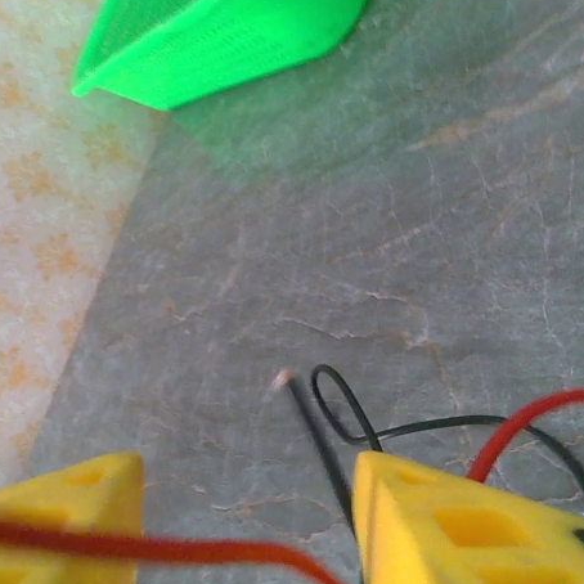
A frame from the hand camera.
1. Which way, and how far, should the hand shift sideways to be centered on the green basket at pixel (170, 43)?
Left by 5.5 cm.
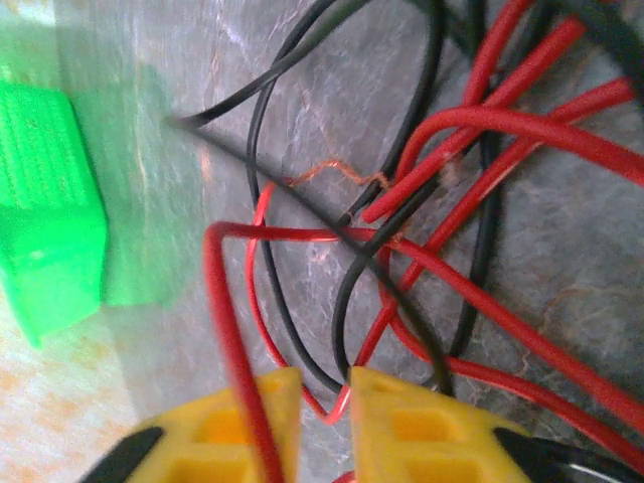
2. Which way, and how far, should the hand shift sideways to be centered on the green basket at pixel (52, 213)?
Left by 26.2 cm.
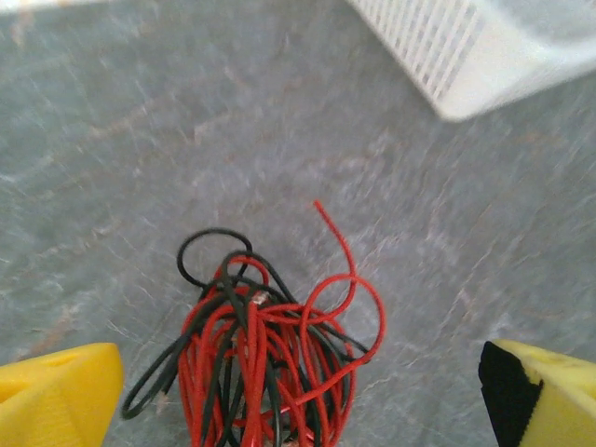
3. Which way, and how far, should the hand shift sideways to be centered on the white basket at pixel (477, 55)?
Right by 11.5 cm.
